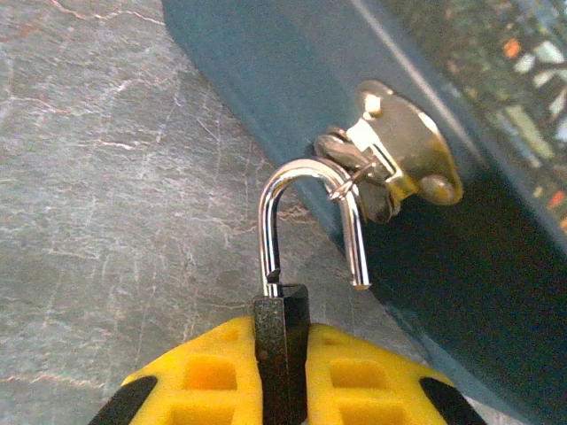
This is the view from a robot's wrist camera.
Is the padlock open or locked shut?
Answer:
It is open.
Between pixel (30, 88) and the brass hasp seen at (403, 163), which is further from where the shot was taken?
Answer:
The farther one is pixel (30, 88).
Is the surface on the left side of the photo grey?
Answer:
Yes, it is grey.
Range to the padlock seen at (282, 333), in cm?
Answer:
Depth: 7.4 cm.
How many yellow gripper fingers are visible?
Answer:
There are two yellow gripper fingers.
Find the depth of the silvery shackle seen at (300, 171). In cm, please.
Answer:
I'd say 7.4 cm.
